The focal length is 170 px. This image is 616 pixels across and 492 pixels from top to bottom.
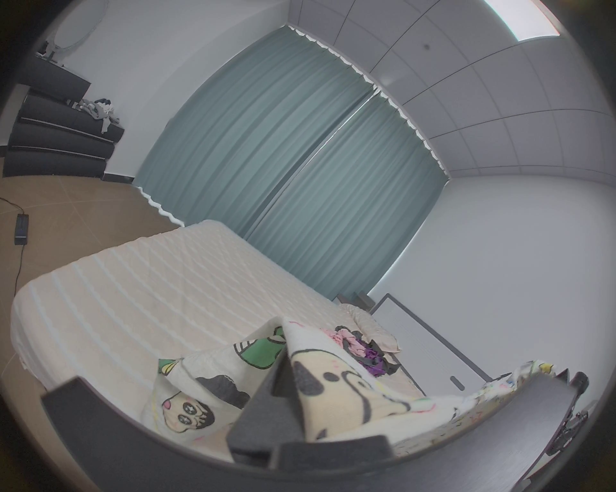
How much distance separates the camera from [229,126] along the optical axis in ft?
4.75

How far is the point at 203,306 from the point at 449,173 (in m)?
3.27

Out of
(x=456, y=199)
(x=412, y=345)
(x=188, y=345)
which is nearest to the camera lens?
(x=188, y=345)

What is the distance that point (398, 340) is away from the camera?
1374mm

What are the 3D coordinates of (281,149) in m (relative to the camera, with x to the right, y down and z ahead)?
(-0.277, -1.026, 1.602)

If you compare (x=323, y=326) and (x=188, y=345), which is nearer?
(x=188, y=345)

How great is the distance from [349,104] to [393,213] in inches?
58.19

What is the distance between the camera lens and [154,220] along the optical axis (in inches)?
51.55

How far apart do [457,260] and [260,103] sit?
2.69 metres

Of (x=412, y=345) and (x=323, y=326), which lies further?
(x=412, y=345)

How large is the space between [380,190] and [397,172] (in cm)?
37.4

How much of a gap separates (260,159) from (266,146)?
16.1 centimetres

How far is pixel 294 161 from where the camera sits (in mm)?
1655

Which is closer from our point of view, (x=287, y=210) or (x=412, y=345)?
(x=412, y=345)

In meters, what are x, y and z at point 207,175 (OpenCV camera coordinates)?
(-1.069, -0.753, 1.543)

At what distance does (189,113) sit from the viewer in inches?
51.84

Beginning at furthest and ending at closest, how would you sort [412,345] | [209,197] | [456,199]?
[456,199] → [209,197] → [412,345]

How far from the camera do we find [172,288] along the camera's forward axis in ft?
1.47

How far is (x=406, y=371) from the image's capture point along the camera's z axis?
1.11 meters

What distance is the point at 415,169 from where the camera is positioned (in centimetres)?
191.2

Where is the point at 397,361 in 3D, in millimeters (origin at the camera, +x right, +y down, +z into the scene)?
(835, 1080, 1233)

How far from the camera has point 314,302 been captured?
1.34 m

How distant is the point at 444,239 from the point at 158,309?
245.1 cm
